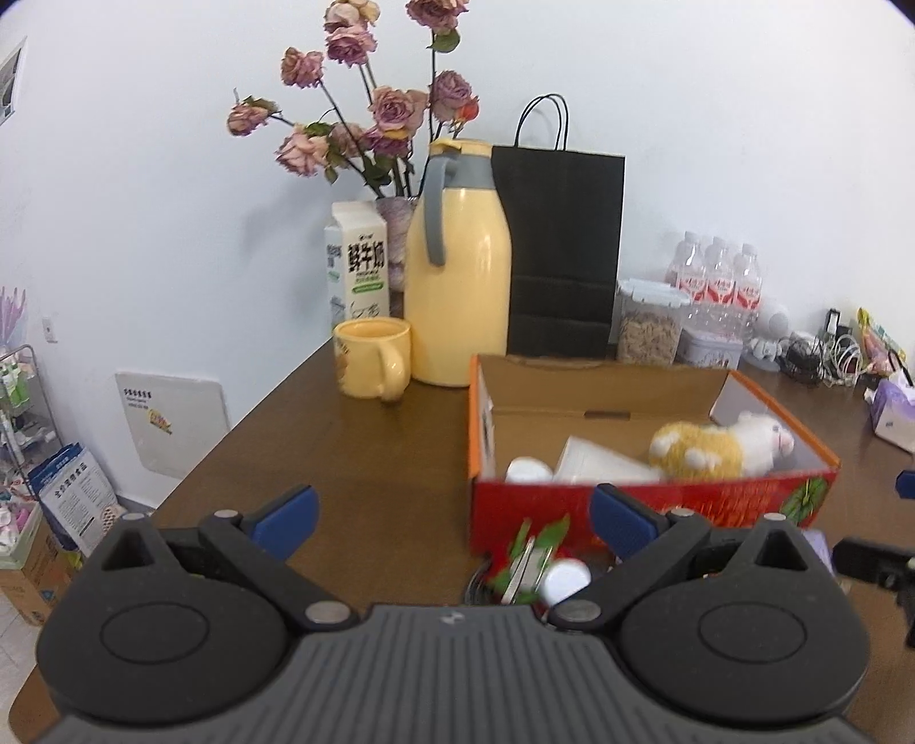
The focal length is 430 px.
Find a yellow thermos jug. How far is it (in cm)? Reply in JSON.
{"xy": [458, 244], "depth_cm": 48.4}
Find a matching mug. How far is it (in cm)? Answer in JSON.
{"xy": [370, 347], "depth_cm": 48.9}
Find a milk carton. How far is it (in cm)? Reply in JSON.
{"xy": [357, 230], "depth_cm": 56.8}
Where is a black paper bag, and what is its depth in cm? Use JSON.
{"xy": [560, 197], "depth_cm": 58.2}
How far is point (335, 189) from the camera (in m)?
0.72
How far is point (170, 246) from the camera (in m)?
0.80
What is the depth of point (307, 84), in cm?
48.2
